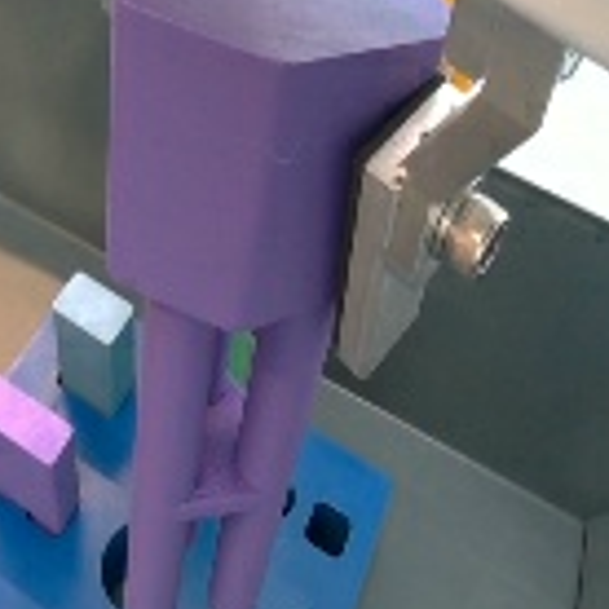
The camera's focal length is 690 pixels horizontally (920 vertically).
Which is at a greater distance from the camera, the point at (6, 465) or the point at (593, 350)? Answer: The point at (593, 350).
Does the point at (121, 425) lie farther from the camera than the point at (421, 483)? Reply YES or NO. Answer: NO.
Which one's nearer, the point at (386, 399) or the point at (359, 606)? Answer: The point at (359, 606).
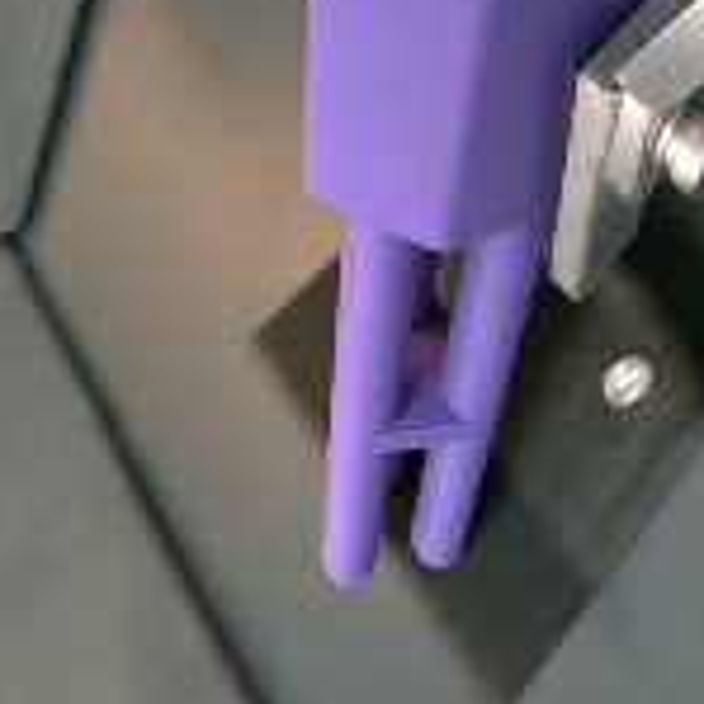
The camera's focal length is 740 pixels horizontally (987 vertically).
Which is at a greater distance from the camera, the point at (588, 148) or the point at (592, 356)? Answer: The point at (592, 356).
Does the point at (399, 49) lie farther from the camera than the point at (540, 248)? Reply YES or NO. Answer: NO.
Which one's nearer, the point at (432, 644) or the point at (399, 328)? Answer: The point at (399, 328).
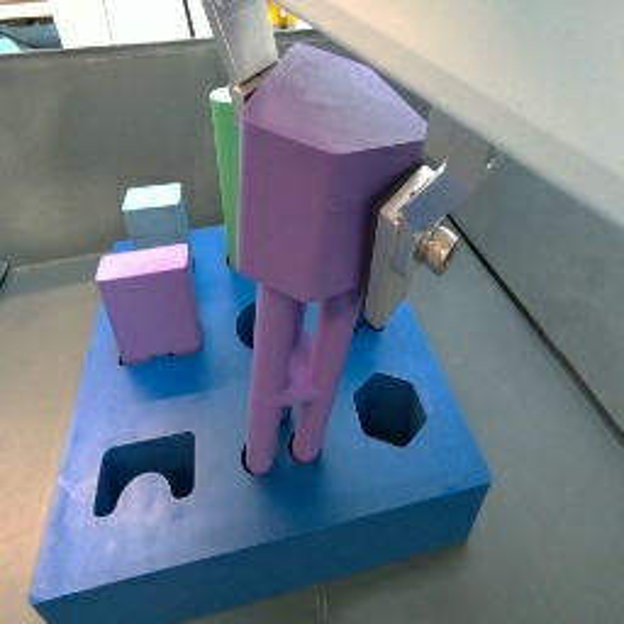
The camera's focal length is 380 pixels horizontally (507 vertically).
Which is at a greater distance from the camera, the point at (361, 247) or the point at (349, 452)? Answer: The point at (349, 452).
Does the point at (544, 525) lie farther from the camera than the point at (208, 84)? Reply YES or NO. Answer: NO.
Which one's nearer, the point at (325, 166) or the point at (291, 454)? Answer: The point at (325, 166).
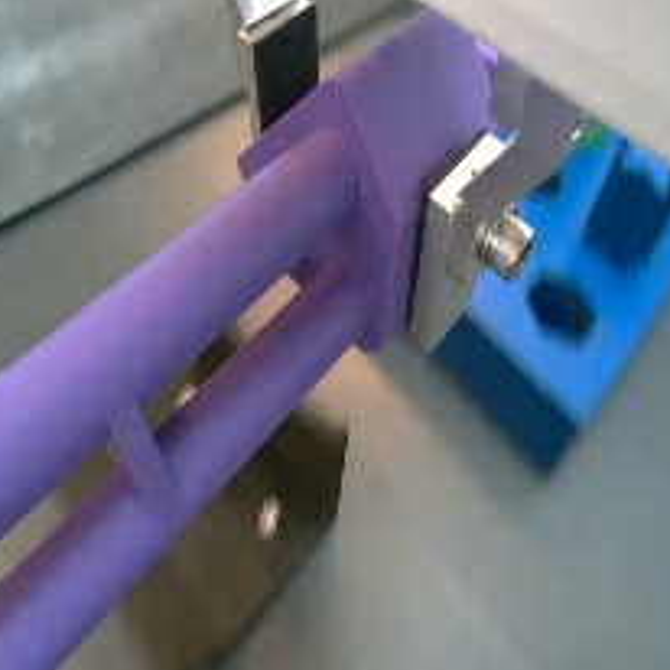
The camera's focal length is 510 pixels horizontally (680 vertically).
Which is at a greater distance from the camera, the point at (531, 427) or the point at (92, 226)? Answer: The point at (92, 226).
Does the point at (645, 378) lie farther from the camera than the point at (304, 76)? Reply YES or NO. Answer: YES.
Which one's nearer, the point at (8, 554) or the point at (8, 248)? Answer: The point at (8, 554).
